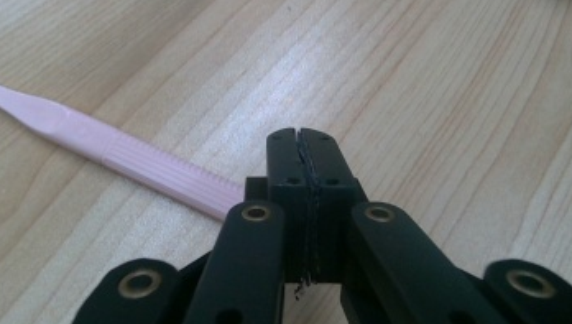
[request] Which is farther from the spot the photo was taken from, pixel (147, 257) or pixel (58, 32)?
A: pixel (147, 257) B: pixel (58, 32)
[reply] B
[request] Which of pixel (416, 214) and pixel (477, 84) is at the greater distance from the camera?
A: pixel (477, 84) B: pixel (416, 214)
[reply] A
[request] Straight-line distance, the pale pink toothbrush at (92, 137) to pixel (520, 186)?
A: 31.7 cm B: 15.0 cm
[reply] B
